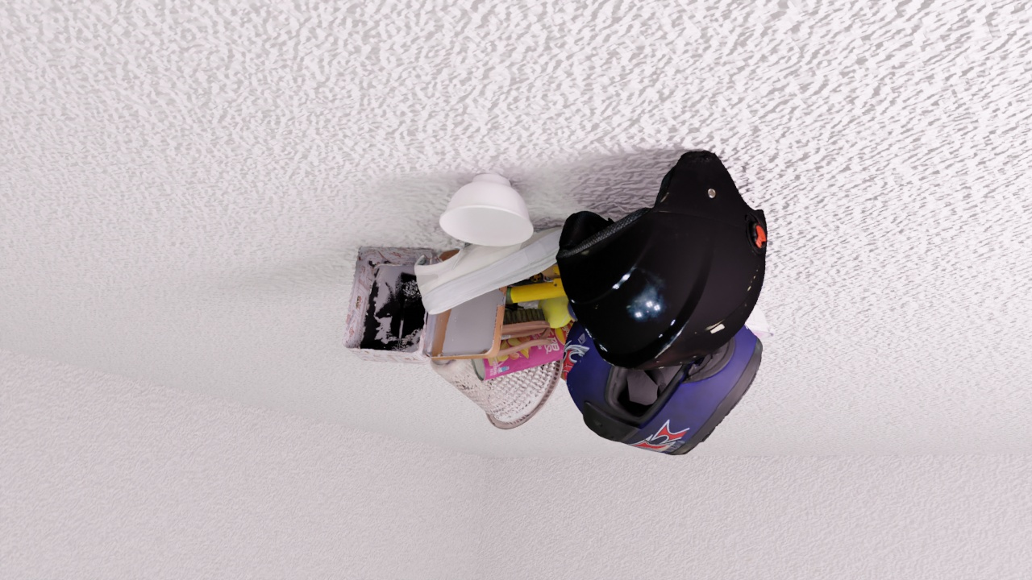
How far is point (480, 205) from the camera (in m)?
0.900
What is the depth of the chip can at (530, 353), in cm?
132.5
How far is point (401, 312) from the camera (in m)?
1.109
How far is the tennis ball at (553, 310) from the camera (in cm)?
130.4
